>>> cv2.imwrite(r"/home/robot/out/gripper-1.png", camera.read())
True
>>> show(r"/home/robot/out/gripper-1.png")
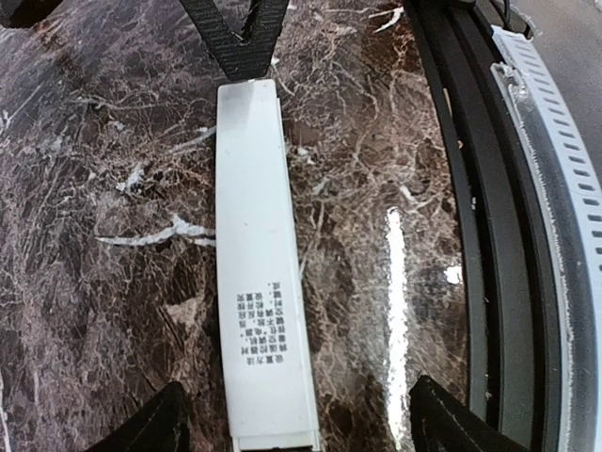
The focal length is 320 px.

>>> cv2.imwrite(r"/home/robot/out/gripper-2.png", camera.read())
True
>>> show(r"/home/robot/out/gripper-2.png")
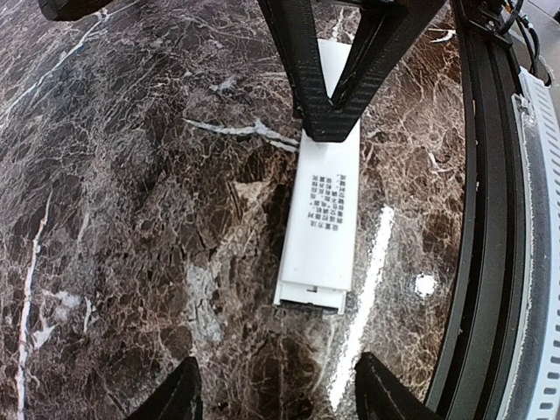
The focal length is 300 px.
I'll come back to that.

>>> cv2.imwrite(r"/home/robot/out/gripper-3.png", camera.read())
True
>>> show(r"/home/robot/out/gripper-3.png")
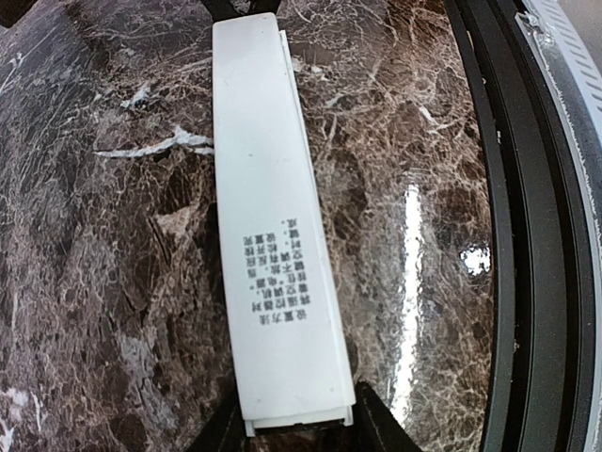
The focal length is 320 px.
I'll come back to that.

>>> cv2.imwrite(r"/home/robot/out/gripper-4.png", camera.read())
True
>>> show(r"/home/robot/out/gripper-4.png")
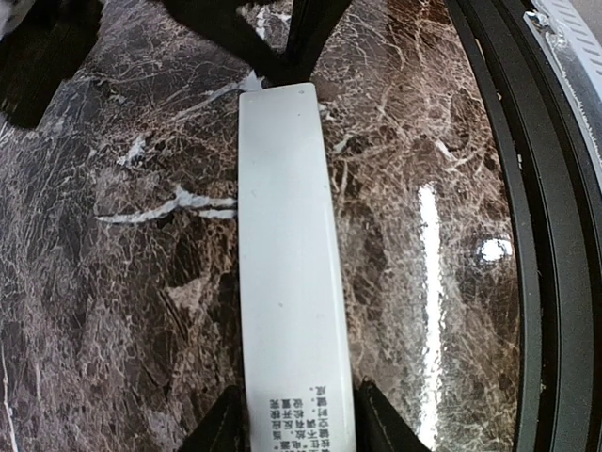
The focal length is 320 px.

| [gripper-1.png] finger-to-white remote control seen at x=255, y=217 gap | 7 cm. |
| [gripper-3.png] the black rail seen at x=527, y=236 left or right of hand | Right. |
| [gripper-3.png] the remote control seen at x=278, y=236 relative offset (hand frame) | Left by 1 cm, up by 5 cm and forward by 2 cm. |
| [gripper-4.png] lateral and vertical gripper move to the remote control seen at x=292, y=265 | Left by 0 cm and up by 4 cm. |
